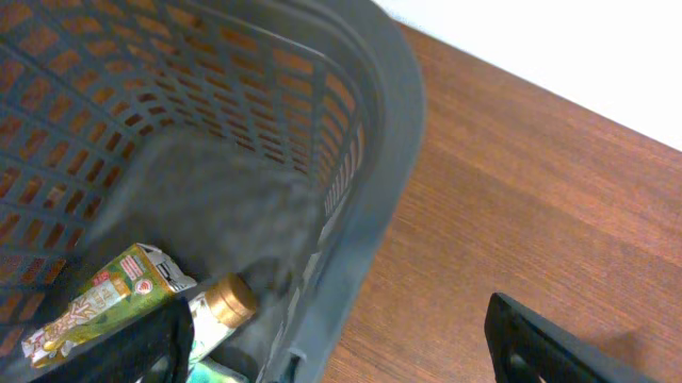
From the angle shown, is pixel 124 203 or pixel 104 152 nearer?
pixel 104 152

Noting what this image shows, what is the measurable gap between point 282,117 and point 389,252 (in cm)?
22.0

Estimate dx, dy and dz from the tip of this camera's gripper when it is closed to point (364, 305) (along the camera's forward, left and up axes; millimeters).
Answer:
(304, -26, -98)

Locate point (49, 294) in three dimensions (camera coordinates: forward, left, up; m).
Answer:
(0.347, 0.298, -0.103)

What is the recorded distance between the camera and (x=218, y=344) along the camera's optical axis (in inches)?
13.13

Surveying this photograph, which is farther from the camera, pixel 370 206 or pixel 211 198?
pixel 211 198

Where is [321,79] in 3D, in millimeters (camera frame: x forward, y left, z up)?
(200, 12, 66)

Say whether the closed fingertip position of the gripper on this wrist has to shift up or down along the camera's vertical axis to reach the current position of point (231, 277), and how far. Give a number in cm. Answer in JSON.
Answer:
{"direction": "down", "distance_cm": 5.0}

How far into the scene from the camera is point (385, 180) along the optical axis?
13.9 cm

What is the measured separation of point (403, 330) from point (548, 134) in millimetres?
316

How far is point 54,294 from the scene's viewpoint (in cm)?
35.2

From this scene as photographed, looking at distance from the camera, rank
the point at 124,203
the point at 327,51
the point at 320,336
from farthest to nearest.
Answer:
the point at 124,203
the point at 327,51
the point at 320,336

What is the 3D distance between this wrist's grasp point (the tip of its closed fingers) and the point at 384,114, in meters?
0.086

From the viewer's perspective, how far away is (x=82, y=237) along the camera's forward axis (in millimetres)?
359

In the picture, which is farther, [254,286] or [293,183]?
[293,183]

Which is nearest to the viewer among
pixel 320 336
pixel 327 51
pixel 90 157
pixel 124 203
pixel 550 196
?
pixel 320 336

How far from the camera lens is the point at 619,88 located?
417 millimetres

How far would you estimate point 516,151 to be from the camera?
1.470 ft

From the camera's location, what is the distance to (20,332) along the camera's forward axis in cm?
33.3

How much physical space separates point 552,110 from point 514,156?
0.298 ft

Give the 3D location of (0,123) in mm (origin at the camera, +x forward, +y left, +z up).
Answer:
(248, 248, 50)

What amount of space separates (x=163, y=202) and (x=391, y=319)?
28.9 centimetres

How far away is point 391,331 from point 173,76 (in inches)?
13.42

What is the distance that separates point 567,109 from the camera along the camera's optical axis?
463 millimetres

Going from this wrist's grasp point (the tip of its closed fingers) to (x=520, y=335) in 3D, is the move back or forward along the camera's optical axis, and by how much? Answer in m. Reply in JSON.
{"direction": "back", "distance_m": 0.018}

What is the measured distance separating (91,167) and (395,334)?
364 mm

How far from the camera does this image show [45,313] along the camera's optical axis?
0.351 meters
